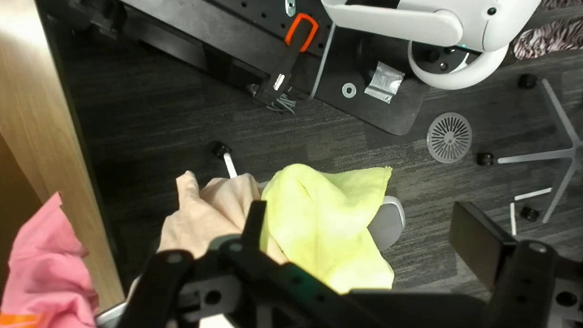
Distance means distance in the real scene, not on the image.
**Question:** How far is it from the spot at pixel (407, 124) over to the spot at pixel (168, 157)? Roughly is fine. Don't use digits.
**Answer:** one hundred eight centimetres

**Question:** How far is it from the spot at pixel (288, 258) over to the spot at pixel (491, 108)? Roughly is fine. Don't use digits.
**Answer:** one hundred sixty-seven centimetres

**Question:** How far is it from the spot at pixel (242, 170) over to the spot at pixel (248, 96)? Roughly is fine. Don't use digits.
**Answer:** thirty-one centimetres

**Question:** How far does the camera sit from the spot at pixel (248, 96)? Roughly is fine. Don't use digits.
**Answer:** one hundred forty centimetres

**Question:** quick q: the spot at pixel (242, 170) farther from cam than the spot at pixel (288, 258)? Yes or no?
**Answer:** yes

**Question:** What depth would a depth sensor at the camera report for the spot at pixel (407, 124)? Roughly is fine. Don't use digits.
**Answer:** fifty-one centimetres

